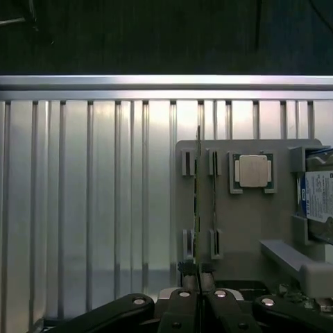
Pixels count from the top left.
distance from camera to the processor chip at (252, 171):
0.363 meters.
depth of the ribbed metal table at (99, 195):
0.392 meters.
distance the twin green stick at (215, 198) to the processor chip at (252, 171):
0.062 meters.
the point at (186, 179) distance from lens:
0.380 meters.
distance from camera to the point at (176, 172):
0.385 meters.
